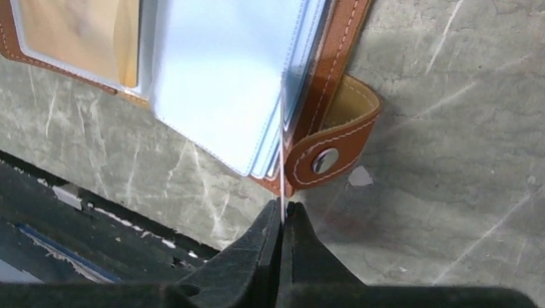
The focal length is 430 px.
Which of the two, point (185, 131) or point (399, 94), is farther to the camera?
point (185, 131)

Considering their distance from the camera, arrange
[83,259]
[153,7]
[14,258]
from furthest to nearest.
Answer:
[14,258] > [83,259] > [153,7]

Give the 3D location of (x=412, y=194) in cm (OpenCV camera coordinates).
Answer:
(5.2, 1.5, 15.6)

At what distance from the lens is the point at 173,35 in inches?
6.79

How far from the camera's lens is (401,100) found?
14.3 cm

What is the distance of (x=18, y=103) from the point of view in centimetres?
28.8

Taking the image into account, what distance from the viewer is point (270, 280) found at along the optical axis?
82mm

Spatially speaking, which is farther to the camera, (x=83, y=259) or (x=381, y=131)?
(x=83, y=259)

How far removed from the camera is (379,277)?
0.598ft

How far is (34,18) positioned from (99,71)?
3.4 centimetres

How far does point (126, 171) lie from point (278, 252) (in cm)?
17.8

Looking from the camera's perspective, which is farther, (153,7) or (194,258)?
(194,258)

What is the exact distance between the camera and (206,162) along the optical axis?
0.212 m

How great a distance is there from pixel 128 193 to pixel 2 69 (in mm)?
114

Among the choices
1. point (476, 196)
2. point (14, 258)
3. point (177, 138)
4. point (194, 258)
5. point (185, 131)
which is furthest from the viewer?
point (14, 258)

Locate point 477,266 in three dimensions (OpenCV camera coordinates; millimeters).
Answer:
(75, 41, 154)

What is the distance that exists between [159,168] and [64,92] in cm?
7.4

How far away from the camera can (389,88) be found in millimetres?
144

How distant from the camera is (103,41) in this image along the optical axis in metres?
0.189

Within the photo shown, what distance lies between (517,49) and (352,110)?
0.180ft

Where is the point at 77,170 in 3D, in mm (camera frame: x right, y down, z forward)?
(-124, 11, 284)

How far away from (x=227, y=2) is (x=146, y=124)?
95 millimetres

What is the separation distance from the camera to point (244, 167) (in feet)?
0.599
